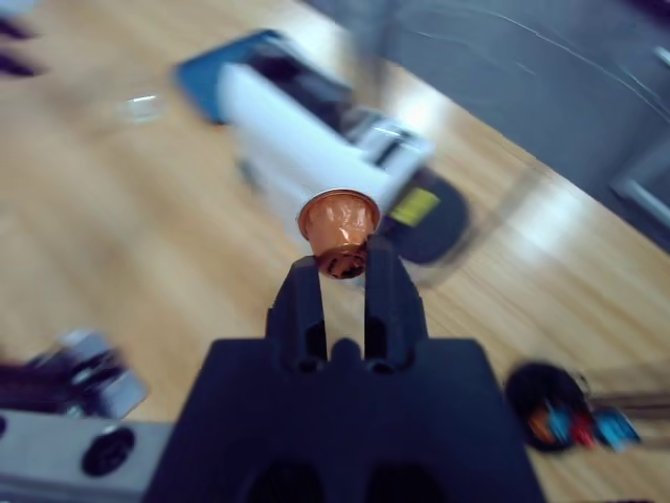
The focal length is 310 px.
Which object has the greater depth, pixel (581, 121) or pixel (52, 257)?
Answer:
pixel (581, 121)
If I'm looking through this camera, how far away is pixel (157, 95) in inches? Round it. Digits only.
Answer:
22
Report the depth value at pixel (356, 322). [inches] Round it. Digits only.
Answer:
17
Please compute the straight-line distance between pixel (338, 298) and pixel (190, 75). [inches] Round it. Digits only.
Answer:
20
How far does pixel (338, 298) lie from the point of view of this shot in inches? Round it. Digits only.
Answer:
17
Checking: how far is pixel (190, 75) from my camera right now in inches? Round it. Digits only.
Answer:
22
Please report the distance between the lens and pixel (531, 129). [inches] Round it. Digits only.
Answer:
64
Pixel (581, 121) to pixel (356, 322), how far in inches? Round it. Digits only.
Answer:
79
